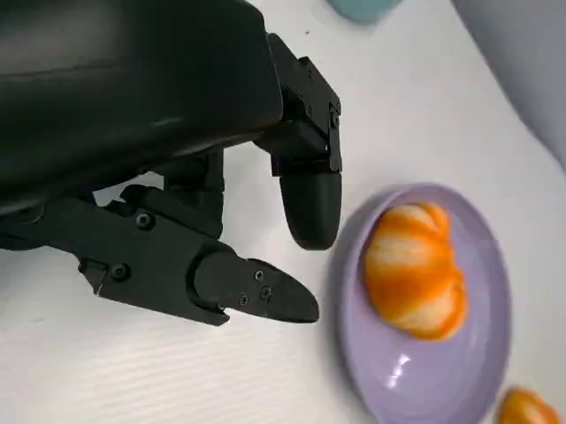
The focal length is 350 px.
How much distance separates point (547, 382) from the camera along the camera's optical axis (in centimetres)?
38.4

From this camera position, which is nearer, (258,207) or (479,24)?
(258,207)

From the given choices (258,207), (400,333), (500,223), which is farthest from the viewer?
(500,223)

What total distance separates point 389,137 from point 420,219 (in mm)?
86

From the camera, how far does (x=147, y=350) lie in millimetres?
185

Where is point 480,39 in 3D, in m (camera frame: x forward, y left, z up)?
(0.438, -0.245, 0.223)

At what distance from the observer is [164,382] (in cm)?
18.7

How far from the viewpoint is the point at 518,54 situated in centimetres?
42.4

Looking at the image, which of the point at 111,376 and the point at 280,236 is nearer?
the point at 111,376

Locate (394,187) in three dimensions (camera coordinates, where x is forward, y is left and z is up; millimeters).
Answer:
(295, -91, 22)

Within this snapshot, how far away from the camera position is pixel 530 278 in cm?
39.0

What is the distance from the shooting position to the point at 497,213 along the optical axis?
373mm

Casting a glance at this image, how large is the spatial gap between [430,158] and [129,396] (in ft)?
0.982

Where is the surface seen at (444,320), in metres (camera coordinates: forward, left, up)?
(0.234, -0.106, -0.073)

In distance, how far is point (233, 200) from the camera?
0.219 meters

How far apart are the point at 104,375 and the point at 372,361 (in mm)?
175

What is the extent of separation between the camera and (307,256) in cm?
24.2

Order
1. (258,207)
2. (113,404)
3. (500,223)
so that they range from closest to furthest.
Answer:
(113,404), (258,207), (500,223)

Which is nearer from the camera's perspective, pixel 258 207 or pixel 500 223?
pixel 258 207

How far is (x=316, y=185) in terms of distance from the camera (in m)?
0.139

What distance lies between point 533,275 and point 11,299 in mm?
474

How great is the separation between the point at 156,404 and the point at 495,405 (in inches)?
12.01

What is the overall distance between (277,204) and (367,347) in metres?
0.124
